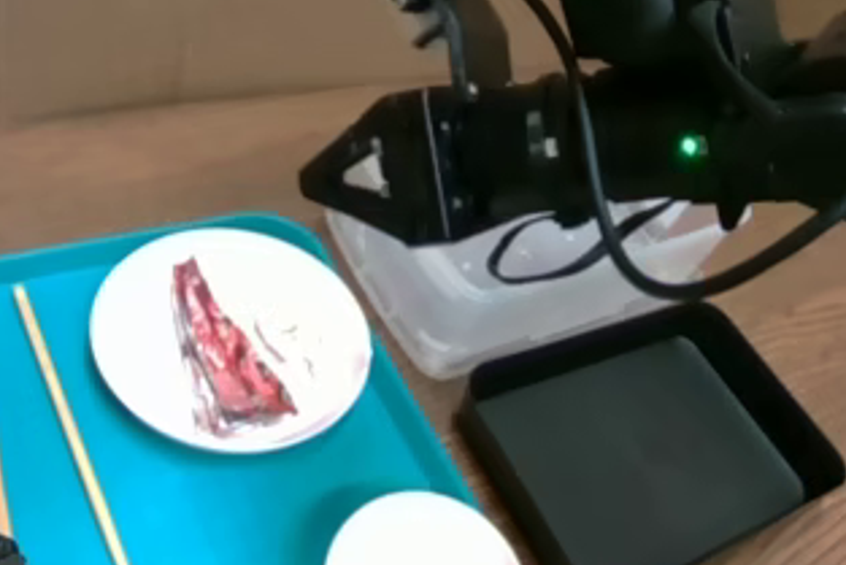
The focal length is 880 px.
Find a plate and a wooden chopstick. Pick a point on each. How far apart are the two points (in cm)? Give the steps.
Plate: at (231, 341), depth ≈ 60.0 cm
Wooden chopstick: at (22, 298), depth ≈ 58.0 cm
Offset across the image ≈ 13.7 cm
Depth offset = 60.0 - 58.0 = 2.0 cm
Distance = sqrt(offset across the image^2 + depth offset^2) = sqrt(13.7^2 + 2.0^2) = 13.8 cm
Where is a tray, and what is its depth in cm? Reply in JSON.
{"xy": [225, 517], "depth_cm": 52.9}
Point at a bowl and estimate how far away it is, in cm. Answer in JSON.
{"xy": [417, 558], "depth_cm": 52.8}
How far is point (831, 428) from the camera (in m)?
0.756
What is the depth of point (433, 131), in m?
0.361
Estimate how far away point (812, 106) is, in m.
0.288
